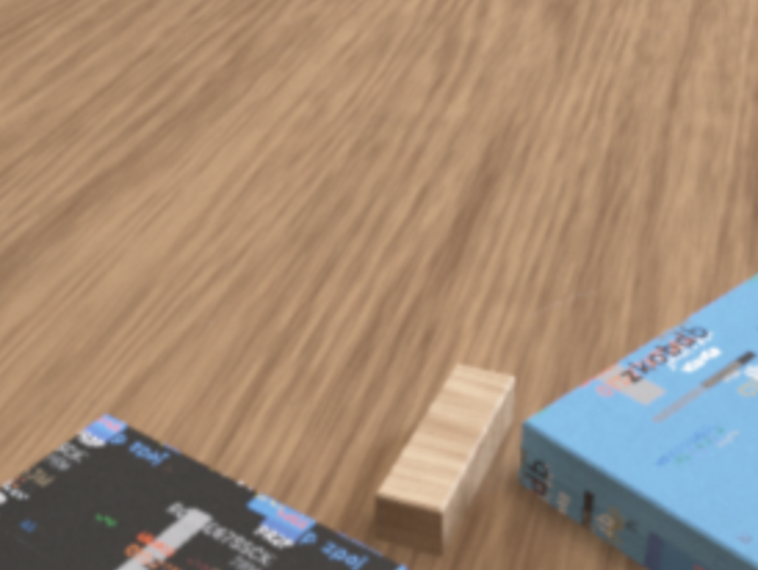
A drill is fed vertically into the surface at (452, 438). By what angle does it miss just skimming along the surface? About 90°
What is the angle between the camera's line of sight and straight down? About 58°
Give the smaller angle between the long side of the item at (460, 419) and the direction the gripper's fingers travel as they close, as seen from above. About 70°
